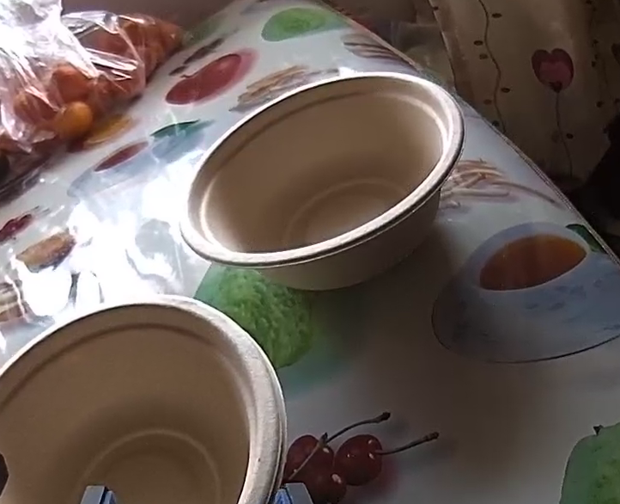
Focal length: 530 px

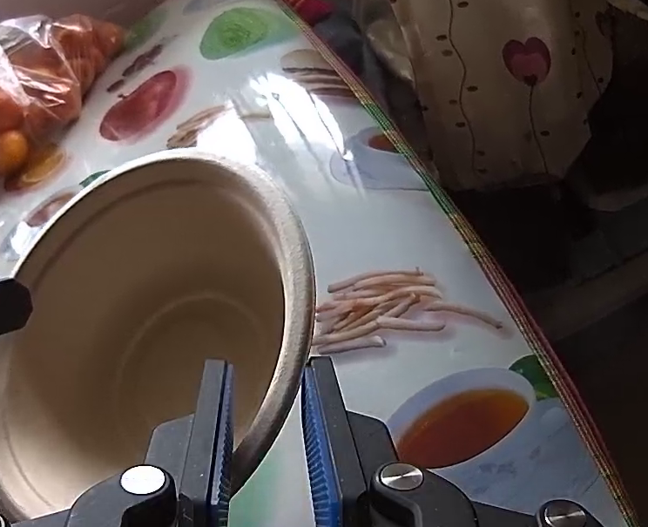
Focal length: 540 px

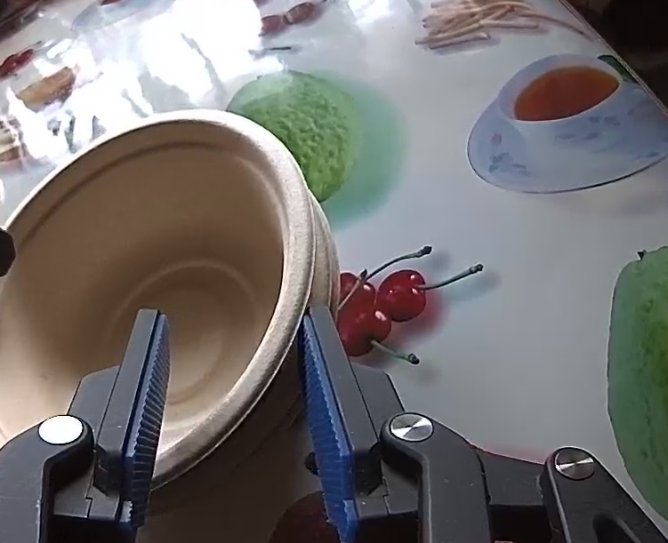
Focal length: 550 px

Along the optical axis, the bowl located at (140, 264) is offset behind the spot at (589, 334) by 3.7 centimetres.
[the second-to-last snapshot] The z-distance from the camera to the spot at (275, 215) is 15.0 centimetres.
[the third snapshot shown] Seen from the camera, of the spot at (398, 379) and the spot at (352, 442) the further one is the spot at (398, 379).
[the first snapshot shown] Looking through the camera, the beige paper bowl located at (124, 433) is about 19.2 centimetres away.
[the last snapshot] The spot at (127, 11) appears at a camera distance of 34.8 centimetres.
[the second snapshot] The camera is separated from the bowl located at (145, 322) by 20.0 centimetres.
